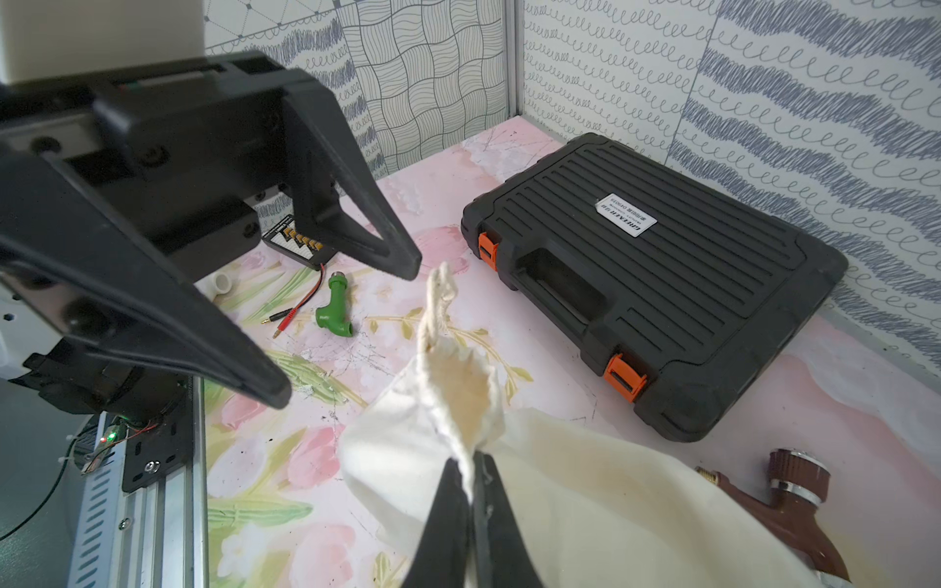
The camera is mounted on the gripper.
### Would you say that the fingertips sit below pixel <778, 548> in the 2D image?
no

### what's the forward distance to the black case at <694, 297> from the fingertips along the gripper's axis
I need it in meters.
roughly 0.241 m

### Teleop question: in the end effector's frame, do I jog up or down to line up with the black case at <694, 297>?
down

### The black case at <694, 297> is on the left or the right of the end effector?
right

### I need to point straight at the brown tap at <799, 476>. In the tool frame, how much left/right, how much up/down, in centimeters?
right by 28.4 cm, down by 17.4 cm

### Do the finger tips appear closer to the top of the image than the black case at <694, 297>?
no

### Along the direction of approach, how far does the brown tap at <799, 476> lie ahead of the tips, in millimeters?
roughly 124 mm

